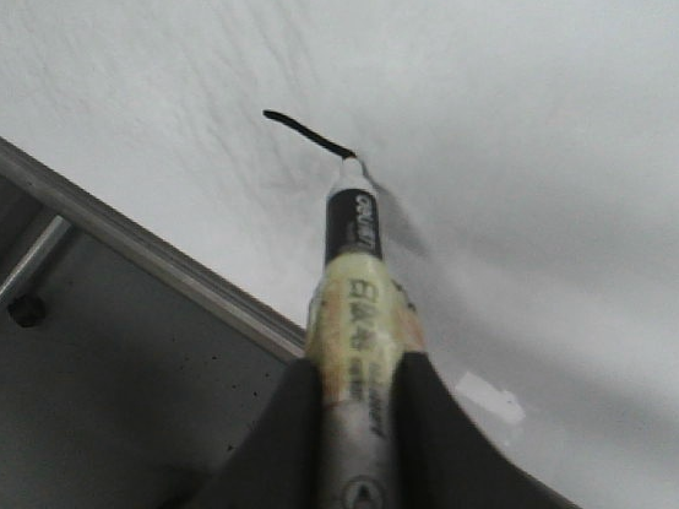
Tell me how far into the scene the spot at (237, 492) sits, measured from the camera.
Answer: Approximately 7.3 cm
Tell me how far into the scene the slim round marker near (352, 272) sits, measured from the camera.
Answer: Approximately 13.1 cm
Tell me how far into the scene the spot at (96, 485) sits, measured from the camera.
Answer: Approximately 110.0 cm
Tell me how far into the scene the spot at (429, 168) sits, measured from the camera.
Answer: Approximately 17.0 cm
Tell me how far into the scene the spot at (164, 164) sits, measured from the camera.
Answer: Approximately 23.2 cm
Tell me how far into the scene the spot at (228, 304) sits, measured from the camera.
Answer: Approximately 24.7 cm
